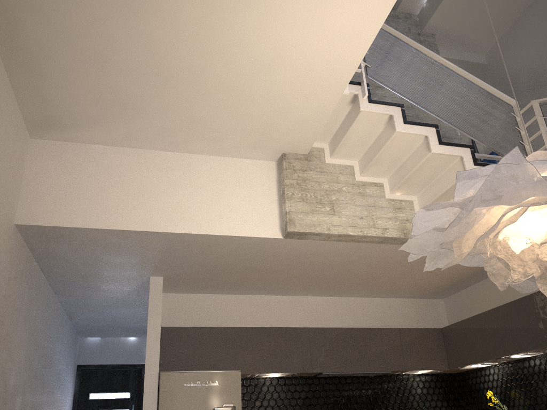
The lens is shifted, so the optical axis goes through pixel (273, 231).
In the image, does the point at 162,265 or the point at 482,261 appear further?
the point at 162,265

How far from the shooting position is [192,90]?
12.0ft

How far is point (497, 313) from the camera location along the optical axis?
518cm

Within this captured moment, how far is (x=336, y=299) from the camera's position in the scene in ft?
20.7

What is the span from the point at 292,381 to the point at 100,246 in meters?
2.85

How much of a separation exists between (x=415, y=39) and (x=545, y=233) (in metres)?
4.64

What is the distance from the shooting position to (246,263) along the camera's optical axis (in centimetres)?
494

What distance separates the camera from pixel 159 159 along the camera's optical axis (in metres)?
4.37

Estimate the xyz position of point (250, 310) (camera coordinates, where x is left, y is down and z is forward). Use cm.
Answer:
(29, 101, 596)

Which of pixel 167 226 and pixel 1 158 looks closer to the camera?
pixel 1 158

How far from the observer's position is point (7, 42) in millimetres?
3144

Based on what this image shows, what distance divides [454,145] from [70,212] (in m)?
3.25

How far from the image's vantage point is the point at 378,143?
14.0ft

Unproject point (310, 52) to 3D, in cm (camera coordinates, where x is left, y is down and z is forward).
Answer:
(-26, -127, 336)

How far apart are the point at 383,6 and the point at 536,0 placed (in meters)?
3.45

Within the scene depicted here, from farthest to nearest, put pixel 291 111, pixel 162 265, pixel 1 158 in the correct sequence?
pixel 162 265, pixel 291 111, pixel 1 158

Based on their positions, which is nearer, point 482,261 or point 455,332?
point 482,261

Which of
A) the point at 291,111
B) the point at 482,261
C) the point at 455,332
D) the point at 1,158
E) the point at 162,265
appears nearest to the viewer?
the point at 482,261

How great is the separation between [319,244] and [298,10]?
219 cm

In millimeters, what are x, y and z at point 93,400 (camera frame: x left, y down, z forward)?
(2931, 2760, 7690)

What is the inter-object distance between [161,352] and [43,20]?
11.3 ft

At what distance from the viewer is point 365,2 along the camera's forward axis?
2994 mm

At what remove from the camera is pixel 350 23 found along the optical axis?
124 inches
